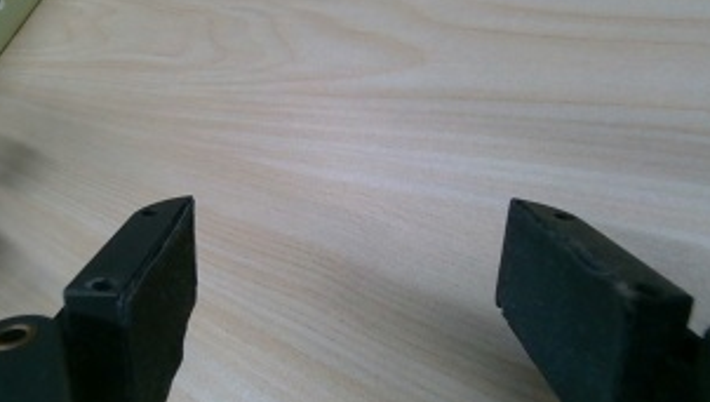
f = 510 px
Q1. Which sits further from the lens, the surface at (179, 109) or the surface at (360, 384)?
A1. surface at (179, 109)

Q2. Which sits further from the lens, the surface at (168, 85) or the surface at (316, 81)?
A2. surface at (168, 85)

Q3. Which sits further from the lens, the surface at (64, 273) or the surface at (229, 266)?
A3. surface at (64, 273)

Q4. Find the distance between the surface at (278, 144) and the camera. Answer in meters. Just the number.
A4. 0.187

